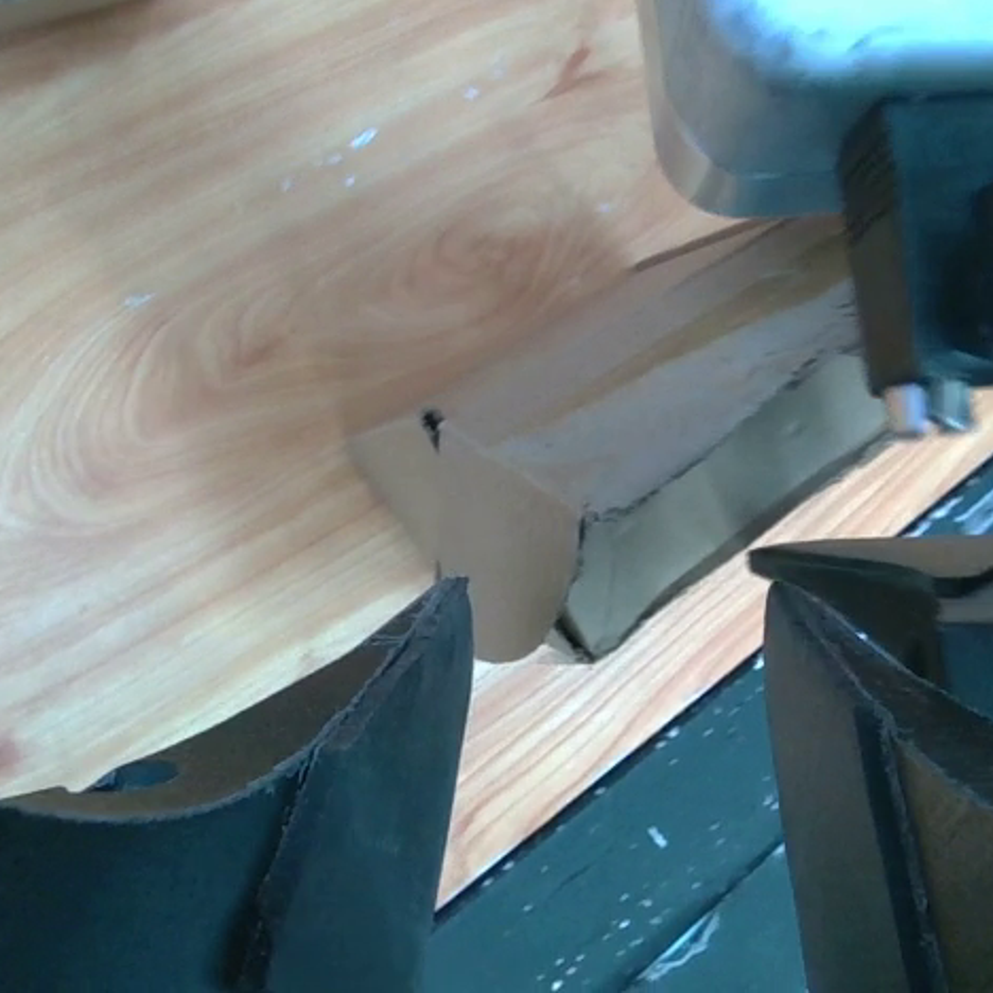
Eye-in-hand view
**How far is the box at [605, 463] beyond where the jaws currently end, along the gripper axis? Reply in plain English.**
Roughly 3.3 centimetres ahead of the tips.

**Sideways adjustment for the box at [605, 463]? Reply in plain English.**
Approximately 0.2 centimetres left.

